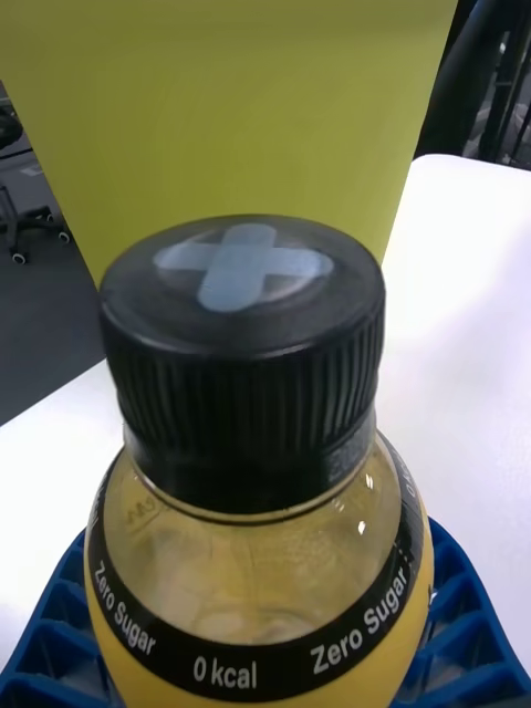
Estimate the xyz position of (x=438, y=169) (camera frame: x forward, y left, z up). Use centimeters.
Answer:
(62.3, -25.2, 26.9)

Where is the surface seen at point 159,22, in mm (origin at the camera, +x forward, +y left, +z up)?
(113, 28, 88)

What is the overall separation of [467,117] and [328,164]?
118.7cm

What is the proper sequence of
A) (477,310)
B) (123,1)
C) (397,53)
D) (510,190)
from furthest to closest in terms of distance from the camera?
(510,190), (477,310), (397,53), (123,1)

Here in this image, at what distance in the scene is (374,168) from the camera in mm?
170

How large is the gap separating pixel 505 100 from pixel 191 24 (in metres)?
1.420

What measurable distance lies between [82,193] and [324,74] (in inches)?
4.03

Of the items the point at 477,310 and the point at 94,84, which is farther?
the point at 477,310

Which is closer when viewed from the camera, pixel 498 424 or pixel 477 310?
pixel 498 424

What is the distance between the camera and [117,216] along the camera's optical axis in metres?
0.171

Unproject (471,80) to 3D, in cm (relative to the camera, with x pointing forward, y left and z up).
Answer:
(102.1, -49.3, 65.6)

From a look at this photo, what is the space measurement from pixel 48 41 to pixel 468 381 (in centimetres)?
30.5

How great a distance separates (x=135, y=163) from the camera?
0.483 feet

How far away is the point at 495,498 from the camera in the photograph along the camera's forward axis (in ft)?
0.811

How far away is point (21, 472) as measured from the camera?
0.266m

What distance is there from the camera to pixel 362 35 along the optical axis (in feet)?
0.418

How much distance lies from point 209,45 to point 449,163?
24.87 inches

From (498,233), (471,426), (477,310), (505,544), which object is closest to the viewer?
(505,544)

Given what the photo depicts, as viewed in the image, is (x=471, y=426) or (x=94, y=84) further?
(x=471, y=426)

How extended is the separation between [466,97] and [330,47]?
3.832 ft

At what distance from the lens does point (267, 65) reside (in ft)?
0.409

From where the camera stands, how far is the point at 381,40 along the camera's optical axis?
132 millimetres

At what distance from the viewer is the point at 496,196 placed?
551 millimetres
